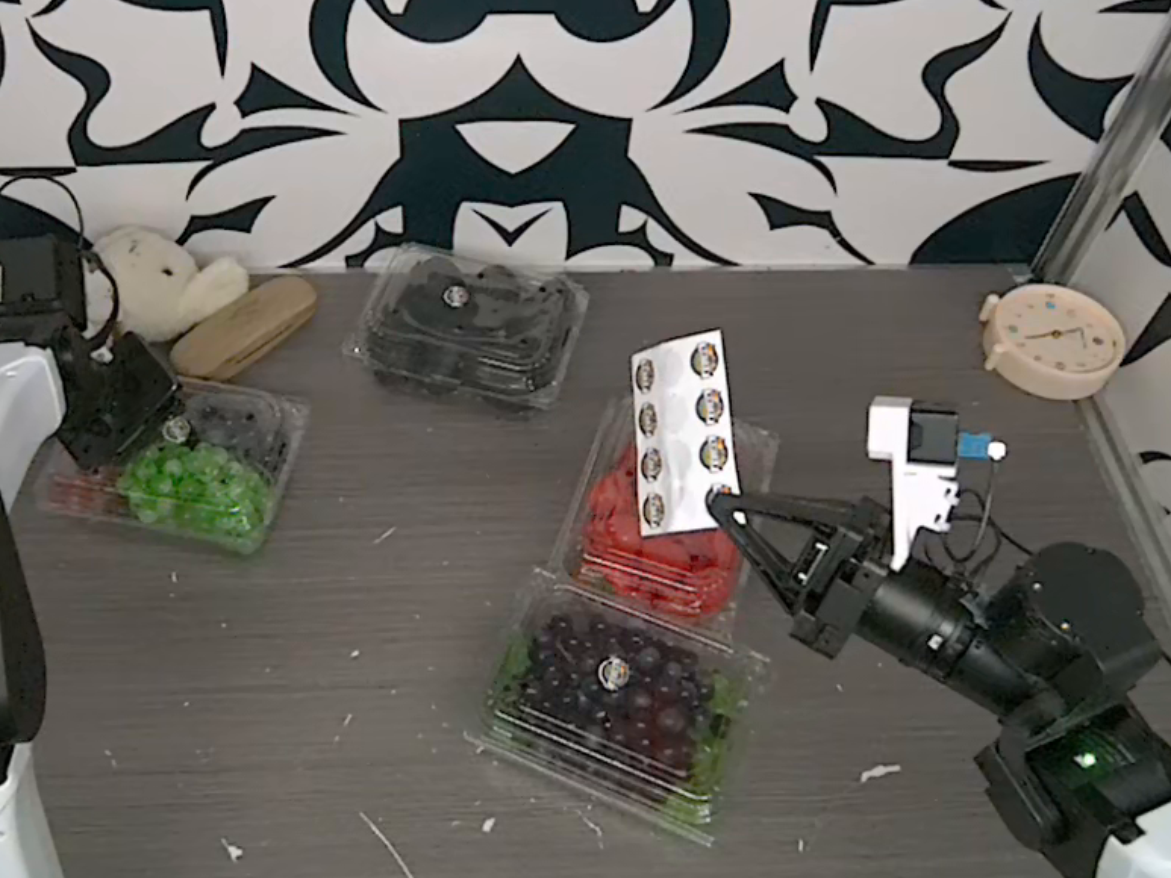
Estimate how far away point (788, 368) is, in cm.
69.6
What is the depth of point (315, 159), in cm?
115.8
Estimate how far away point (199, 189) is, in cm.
119.2
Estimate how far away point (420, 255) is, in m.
1.129
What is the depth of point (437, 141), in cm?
114.7
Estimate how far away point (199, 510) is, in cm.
96.2
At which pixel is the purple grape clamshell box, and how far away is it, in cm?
(647, 716), 84.2 cm
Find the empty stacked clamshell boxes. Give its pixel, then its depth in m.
(441, 312), 1.090 m
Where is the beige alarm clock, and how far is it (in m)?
(1041, 339), 1.140 m
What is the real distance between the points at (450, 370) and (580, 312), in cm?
14.5
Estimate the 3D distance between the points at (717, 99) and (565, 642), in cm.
55.3
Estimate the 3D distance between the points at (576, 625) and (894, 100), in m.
0.616
